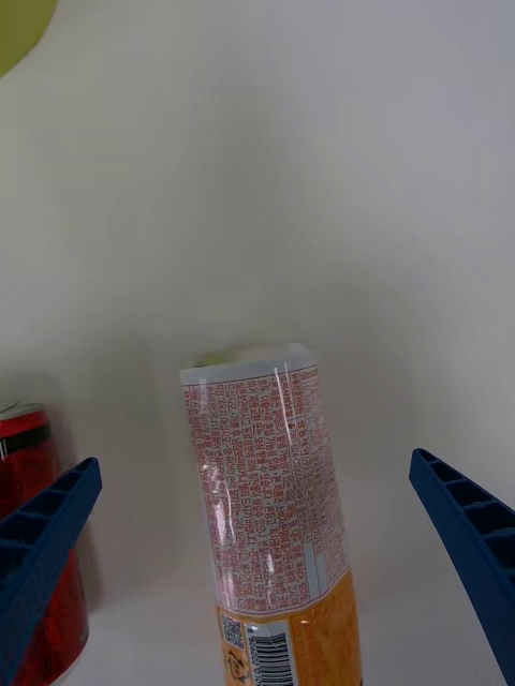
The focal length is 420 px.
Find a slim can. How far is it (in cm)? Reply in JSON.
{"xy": [274, 504], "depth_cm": 13.6}
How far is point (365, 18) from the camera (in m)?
0.185
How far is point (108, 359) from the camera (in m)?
0.192
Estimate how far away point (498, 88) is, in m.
0.183
